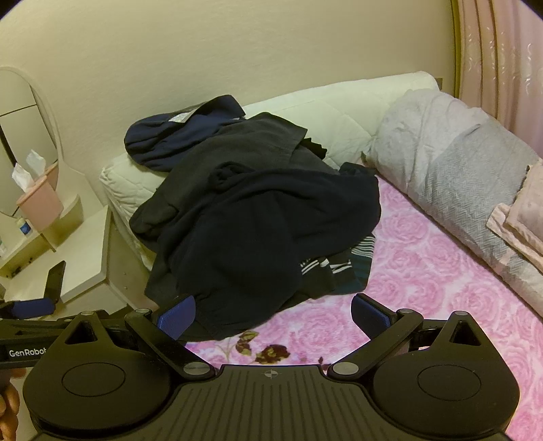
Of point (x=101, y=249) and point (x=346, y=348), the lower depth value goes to point (x=346, y=348).
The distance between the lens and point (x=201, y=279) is 51 cm.
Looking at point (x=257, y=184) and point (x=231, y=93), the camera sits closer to point (x=257, y=184).
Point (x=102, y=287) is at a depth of 54 cm.
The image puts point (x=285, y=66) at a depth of 69 cm.
